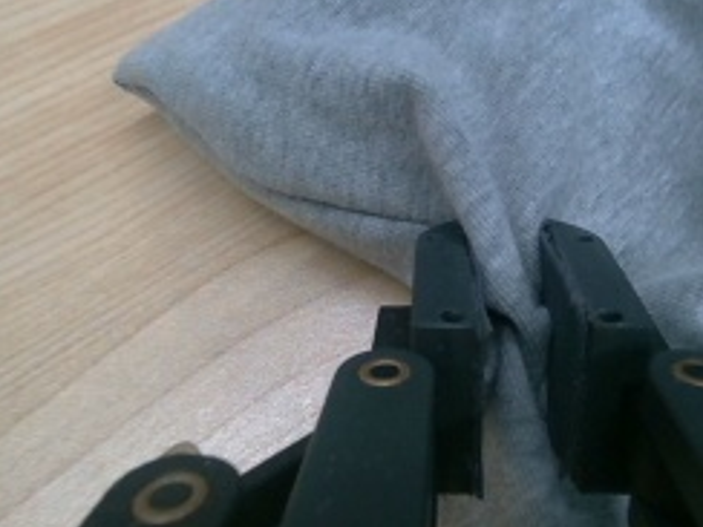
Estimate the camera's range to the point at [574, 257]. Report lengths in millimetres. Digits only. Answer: 88
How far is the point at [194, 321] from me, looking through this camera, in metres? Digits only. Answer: 0.124
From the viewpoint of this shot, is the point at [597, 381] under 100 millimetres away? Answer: yes
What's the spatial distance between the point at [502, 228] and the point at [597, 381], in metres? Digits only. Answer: 0.029
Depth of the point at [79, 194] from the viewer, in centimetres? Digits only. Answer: 13.5
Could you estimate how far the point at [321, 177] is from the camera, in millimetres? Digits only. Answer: 101
